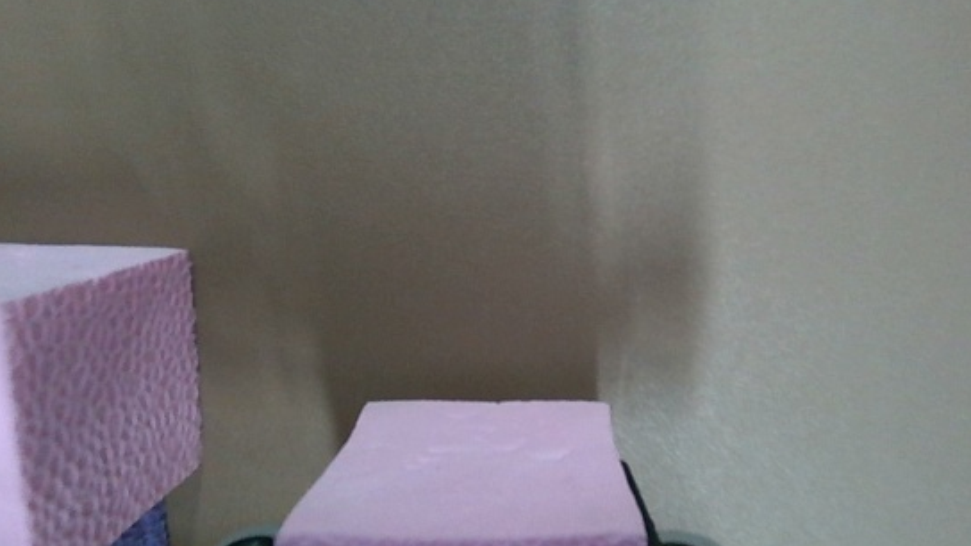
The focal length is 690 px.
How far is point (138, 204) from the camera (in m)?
0.175
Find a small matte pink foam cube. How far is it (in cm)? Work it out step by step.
Position in the image: (468, 537)
Edge pixels: (279, 538), (645, 538)
Size in pixels = 645 - 279 = 366 px
Real size ≈ 5.7 cm
Depth = focal length · real size / size in pixels = 690 · 5.7 / 366 = 10.7 cm
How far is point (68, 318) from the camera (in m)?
0.134
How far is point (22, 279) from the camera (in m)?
0.138
